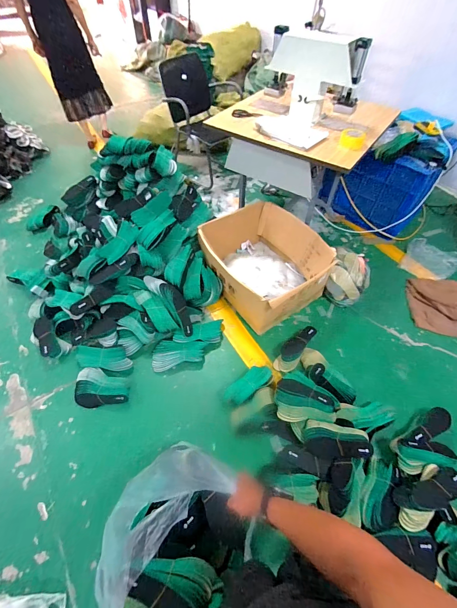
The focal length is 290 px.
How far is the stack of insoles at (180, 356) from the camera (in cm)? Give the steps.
Opposite edges: (151, 359), (206, 346)
True size ≈ 30.5 cm
Size in the image = sqrt((206 - 151)^2 + (359 - 346)^2) = 57 px
Depth = focal length * true size / size in the image = 290 * 30.5 / 57 = 155.2 cm
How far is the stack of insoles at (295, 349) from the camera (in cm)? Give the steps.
Opposite edges: (307, 326), (280, 372)
True size ≈ 30.2 cm
Size in the image = sqrt((307 - 280)^2 + (372 - 326)^2) = 53 px
Depth = focal length * true size / size in the image = 290 * 30.2 / 53 = 165.2 cm
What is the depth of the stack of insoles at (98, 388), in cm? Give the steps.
Opposite edges: (74, 388), (129, 388)
True size ≈ 27.8 cm
Size in the image = 129 - 74 = 55 px
Depth = focal length * true size / size in the image = 290 * 27.8 / 55 = 146.6 cm
